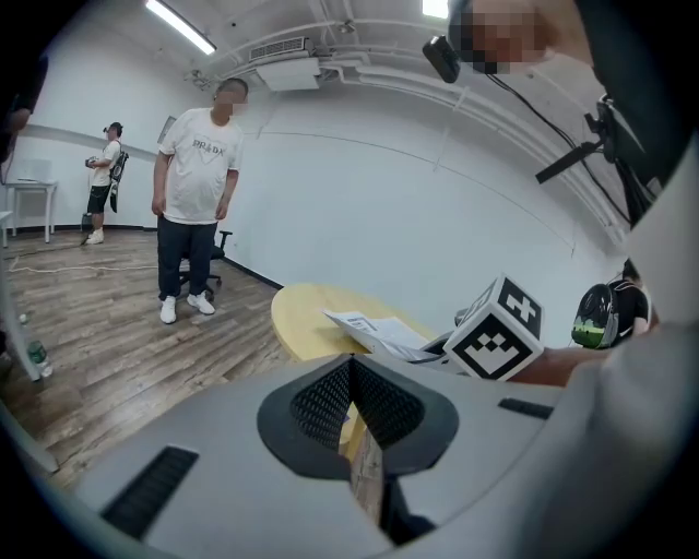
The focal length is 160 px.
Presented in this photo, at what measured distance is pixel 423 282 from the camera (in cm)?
177.1

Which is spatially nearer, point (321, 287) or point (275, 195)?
point (321, 287)

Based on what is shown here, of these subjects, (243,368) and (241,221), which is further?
(241,221)

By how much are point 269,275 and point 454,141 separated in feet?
9.700

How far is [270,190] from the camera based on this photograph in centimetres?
196.2

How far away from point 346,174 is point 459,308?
2.070 m

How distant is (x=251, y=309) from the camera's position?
4.871ft

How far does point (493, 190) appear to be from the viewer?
1.457m

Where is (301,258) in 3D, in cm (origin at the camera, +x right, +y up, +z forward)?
(-60.4, 22.8, 200.2)

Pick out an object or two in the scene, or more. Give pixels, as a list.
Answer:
- person (197, 207)

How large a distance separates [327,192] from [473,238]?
5.834 ft

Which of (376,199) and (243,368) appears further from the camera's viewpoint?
(376,199)

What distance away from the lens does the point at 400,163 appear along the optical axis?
1631 millimetres

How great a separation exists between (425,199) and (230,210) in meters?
2.719

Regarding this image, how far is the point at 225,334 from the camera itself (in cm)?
104.1

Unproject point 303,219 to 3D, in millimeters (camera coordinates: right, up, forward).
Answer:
(-583, 697, 1930)

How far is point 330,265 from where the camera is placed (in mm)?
1945

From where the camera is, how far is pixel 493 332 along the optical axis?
4.22 inches
